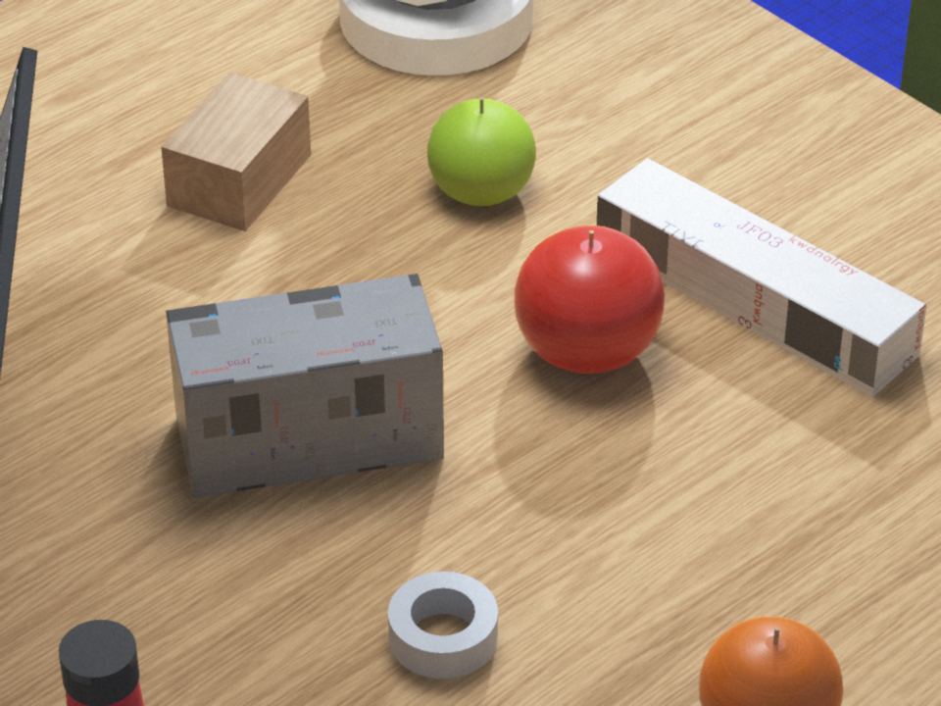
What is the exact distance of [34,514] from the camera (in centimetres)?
147.6

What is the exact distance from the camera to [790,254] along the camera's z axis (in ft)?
5.151

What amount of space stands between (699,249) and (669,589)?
0.744 feet

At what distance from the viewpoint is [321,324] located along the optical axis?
4.814ft

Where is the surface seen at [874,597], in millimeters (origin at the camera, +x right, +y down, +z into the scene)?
(204, 124, 1431)

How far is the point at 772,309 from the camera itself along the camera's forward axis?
155.8 centimetres

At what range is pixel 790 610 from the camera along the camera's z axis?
1.425m

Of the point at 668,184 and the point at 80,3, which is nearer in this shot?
the point at 668,184

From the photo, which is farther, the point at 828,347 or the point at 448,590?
the point at 828,347

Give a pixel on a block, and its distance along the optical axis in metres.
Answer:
[236, 151], 1.630 metres

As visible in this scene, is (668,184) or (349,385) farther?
(668,184)

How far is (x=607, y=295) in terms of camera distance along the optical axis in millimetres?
1504

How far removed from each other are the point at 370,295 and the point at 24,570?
0.228m

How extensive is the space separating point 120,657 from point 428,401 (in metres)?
0.407

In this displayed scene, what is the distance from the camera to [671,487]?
58.64 inches

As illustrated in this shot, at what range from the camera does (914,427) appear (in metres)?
1.523

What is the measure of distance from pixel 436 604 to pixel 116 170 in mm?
407

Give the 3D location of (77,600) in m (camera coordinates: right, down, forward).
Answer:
(-0.198, 0.125, 1.430)
